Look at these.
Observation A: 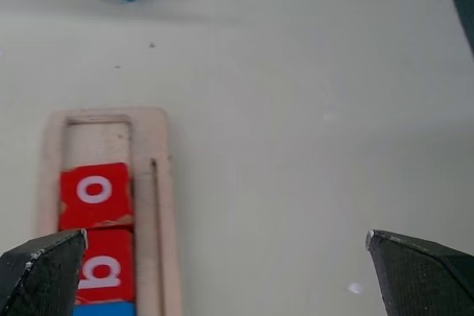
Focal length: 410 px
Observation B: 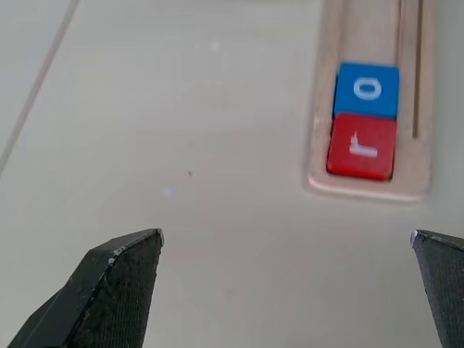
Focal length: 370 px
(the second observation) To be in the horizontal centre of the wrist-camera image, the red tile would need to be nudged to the left.
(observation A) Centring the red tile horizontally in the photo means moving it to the right.
